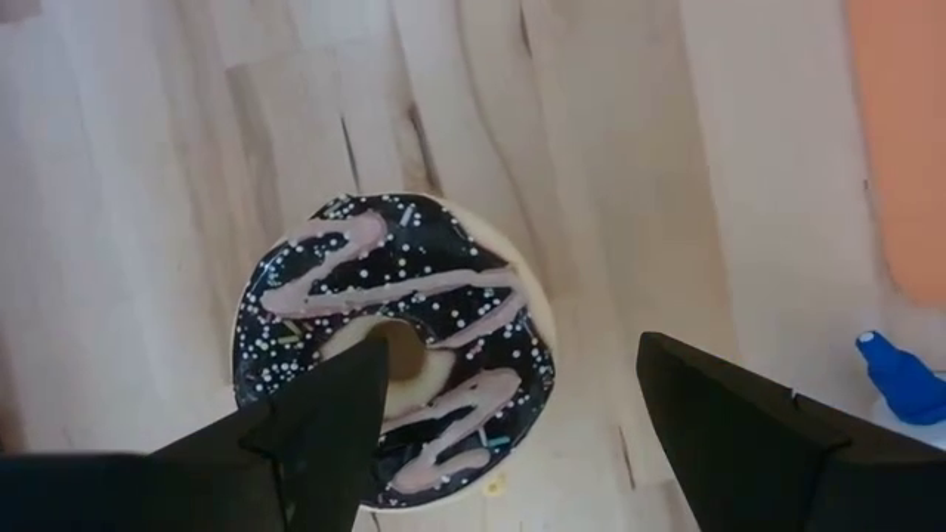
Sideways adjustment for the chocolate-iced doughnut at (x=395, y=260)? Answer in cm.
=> 2.8 centimetres to the left
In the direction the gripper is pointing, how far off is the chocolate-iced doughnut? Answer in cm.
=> about 0.6 centimetres
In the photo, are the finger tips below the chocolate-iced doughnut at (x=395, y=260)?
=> yes
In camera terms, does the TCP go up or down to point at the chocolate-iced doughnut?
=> up
